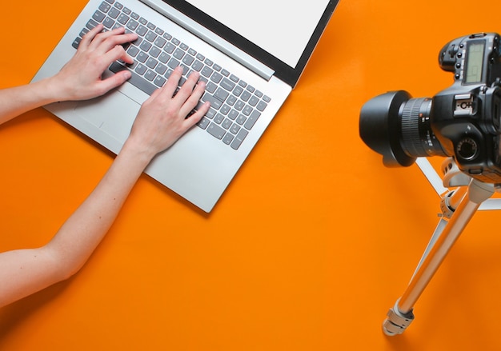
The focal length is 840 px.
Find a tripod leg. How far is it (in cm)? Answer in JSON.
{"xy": [435, 257], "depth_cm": 116.2}
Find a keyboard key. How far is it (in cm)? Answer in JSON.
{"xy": [134, 79], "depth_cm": 129.5}
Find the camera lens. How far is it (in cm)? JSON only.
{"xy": [398, 128], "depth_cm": 108.7}
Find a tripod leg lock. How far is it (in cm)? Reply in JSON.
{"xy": [397, 321], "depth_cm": 121.3}
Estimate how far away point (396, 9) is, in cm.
136.2
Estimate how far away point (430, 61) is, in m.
1.341
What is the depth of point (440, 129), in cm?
102.3
